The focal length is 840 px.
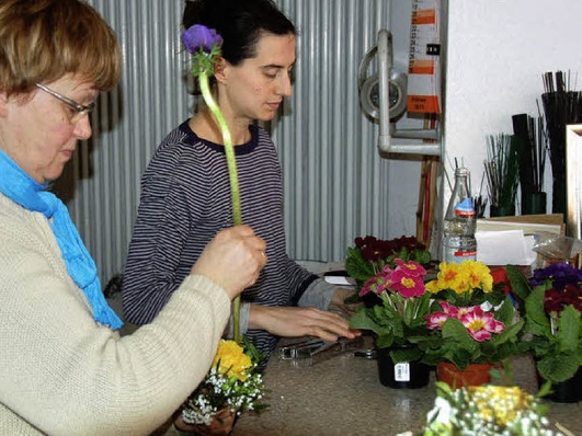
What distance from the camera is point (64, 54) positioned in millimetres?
1133

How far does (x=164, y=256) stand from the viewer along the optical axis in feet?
5.62

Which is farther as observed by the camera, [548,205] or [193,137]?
[548,205]

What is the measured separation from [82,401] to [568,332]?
0.85 metres

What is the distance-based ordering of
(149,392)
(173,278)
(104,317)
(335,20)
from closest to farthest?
(149,392)
(104,317)
(173,278)
(335,20)

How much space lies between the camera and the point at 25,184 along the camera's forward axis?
3.79 feet

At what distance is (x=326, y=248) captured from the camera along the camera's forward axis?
3747mm

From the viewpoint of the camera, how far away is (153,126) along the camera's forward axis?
12.4ft

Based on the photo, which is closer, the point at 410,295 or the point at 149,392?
the point at 149,392

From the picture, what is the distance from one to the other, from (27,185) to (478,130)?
1392 mm

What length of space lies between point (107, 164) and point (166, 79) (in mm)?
484

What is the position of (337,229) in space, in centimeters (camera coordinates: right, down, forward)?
(20, 5, 371)

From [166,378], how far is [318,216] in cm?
270

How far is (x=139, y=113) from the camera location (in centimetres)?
377

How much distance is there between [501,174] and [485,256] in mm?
274

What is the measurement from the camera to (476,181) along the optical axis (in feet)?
7.36

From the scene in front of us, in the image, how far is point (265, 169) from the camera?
2074 millimetres

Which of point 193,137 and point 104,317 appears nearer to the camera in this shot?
point 104,317

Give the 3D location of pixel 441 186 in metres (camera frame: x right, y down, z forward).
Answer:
(0.42, -0.09, 2.37)

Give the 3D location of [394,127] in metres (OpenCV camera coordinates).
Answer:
(0.39, -0.34, 3.21)

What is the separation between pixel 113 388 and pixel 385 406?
618 mm

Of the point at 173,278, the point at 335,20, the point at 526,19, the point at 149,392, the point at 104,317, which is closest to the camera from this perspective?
the point at 149,392

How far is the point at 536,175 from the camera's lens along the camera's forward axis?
2.16 metres
